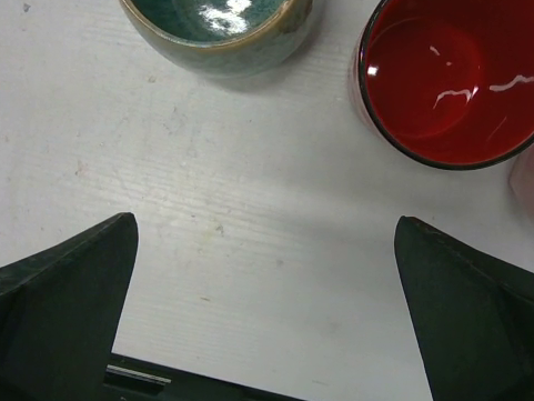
Should the camera pan left to bring the red mug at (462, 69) to the centre of the shot?
no
If this image were spun half a turn, would the gripper appear left of the red mug?
no
